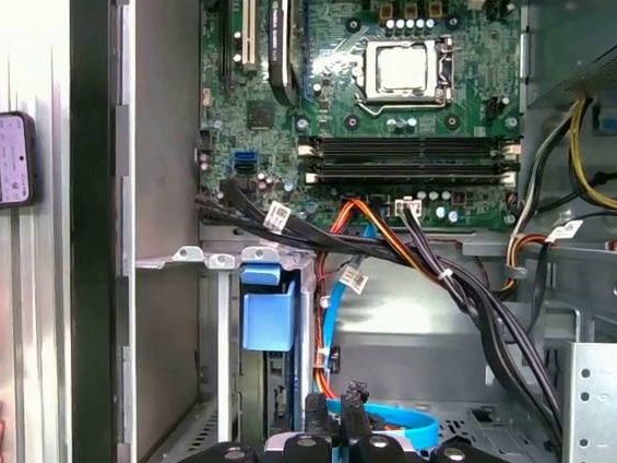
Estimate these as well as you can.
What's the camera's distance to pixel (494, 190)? Estimated at 32.7 centimeters.
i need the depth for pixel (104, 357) It's 18.7 centimeters away.
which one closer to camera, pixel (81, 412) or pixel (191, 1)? Should be pixel (81, 412).
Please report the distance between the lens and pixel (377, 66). Depth: 33.0 centimeters.
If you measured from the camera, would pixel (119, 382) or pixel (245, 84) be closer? Pixel (119, 382) is the nearer one.
